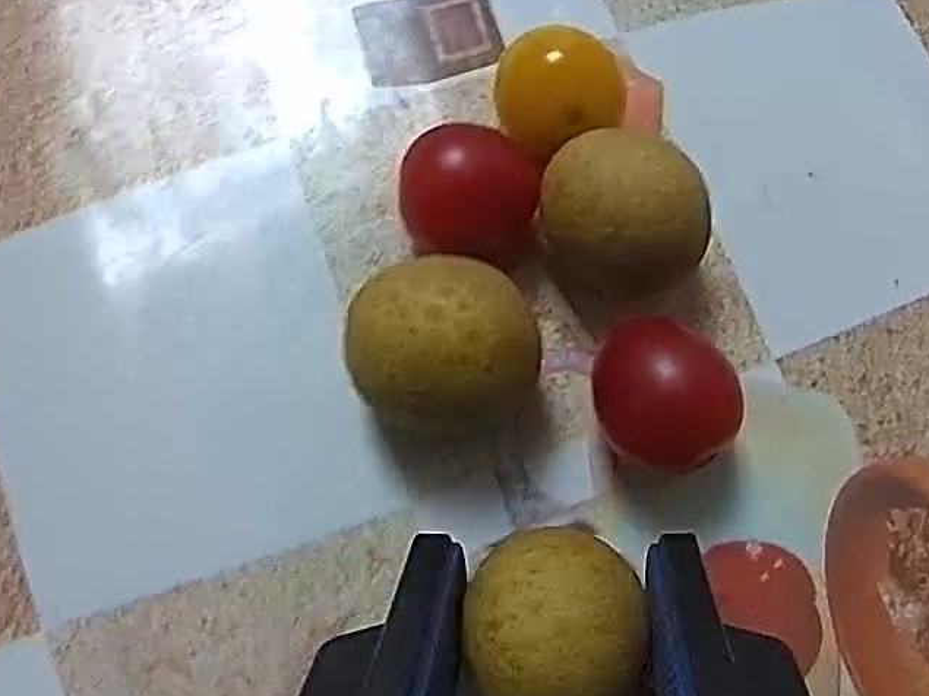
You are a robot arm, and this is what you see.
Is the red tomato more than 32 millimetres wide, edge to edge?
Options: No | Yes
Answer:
No
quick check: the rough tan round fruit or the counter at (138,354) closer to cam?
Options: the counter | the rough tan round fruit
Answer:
the rough tan round fruit
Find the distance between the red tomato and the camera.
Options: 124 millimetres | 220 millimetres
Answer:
124 millimetres
